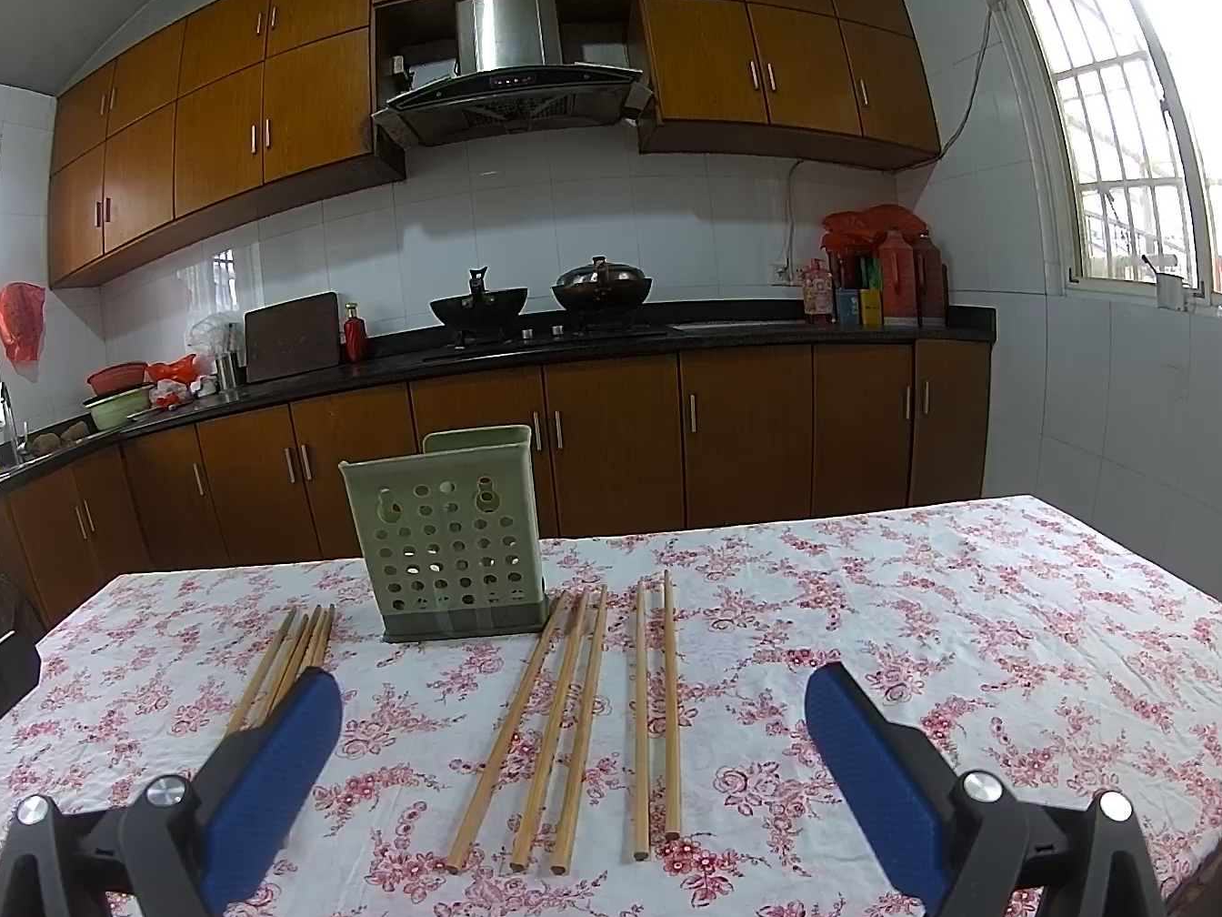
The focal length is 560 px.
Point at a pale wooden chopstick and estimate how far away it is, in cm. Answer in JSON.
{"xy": [560, 861], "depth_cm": 20.6}
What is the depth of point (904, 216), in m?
1.59
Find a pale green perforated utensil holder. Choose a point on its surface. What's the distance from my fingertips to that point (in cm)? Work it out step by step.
Where the fingertips would meet: pixel (580, 671), depth ≈ 12.9 cm
Pale green perforated utensil holder: pixel (444, 517), depth ≈ 36.0 cm
Ahead = object depth - fingertip depth = 36.0 - 12.9 = 23.1 cm
Right of the fingertips ≈ -8.8 cm
Down from the fingertips ≈ -3.7 cm
Distance = sqrt(ahead^2 + right^2 + down^2) = sqrt(23.1^2 + (-8.8)^2 + (-3.7)^2) = 25.0 cm
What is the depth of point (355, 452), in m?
1.48
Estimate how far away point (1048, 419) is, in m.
1.22
